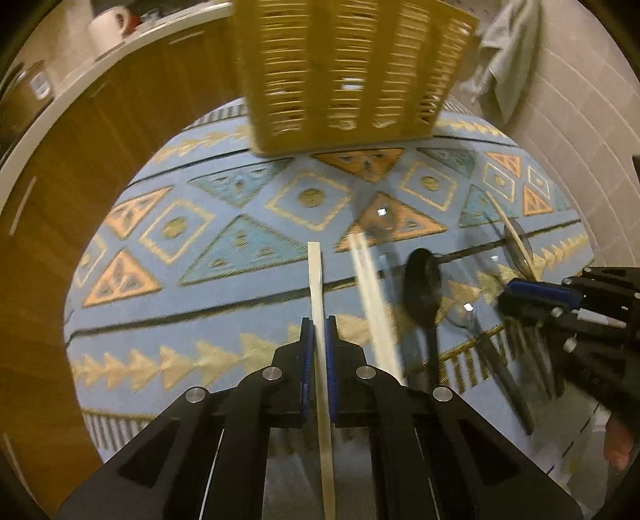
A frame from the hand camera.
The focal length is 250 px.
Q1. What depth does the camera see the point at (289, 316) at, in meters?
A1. 0.138

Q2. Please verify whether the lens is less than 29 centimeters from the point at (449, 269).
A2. yes

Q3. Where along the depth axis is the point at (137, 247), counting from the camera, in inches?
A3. 5.9

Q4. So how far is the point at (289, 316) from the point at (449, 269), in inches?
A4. 4.5

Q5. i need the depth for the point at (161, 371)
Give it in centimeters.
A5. 11.8

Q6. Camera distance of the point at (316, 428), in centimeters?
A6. 11.3

